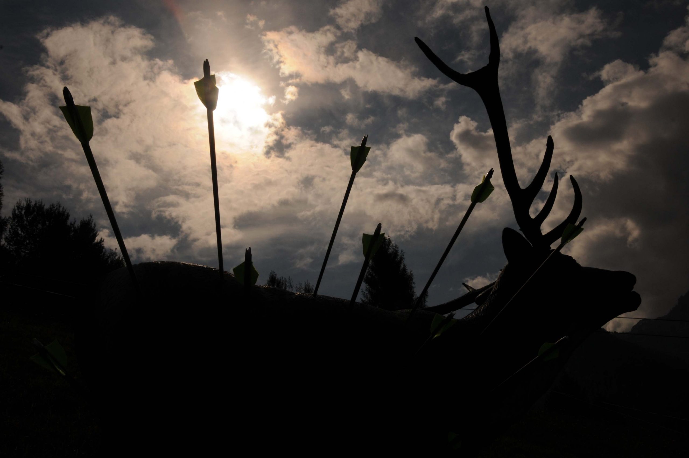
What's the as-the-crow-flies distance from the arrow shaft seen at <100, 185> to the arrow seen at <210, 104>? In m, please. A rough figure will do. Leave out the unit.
0.34
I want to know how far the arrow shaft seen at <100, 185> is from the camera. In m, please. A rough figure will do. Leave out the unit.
1.08
